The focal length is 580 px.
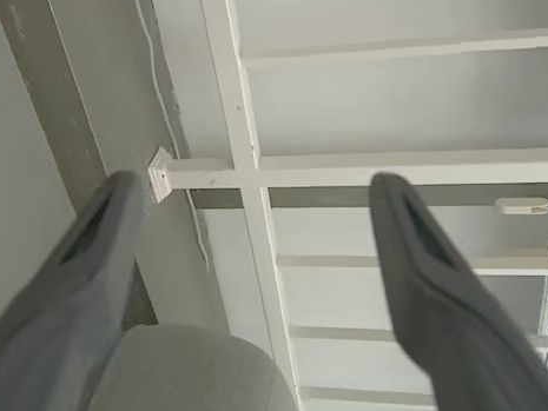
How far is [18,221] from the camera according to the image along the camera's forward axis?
28.00 inches

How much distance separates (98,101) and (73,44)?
90 mm

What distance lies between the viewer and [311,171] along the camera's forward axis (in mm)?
910

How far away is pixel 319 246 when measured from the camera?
1.244 meters

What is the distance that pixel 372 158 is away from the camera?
35.46 inches

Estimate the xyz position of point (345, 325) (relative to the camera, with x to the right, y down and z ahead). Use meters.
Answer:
(0.142, 0.236, 1.178)

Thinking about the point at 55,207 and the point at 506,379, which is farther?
the point at 55,207

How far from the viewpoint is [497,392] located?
0.070 meters

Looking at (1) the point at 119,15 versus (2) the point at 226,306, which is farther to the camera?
(2) the point at 226,306

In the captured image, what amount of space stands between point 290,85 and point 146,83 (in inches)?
11.40

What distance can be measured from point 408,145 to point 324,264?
297 mm

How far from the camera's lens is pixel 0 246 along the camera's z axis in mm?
681

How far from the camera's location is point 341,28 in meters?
1.019

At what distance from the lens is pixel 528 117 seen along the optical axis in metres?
1.075

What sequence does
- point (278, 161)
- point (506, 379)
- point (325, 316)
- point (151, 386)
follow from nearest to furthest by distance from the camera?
point (506, 379) < point (151, 386) < point (278, 161) < point (325, 316)

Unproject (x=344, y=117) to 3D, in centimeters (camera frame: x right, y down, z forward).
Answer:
(13.7, -17.4, 112.1)

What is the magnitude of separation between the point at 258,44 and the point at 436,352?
101.8 cm

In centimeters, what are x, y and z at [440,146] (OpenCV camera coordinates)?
(32.0, -11.6, 113.2)

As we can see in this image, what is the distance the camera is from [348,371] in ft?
4.057

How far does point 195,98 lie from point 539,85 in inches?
24.58

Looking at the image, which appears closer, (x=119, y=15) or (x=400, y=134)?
(x=119, y=15)

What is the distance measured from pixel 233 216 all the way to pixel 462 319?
1142 millimetres

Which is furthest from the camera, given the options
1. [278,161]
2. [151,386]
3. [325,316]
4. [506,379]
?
[325,316]
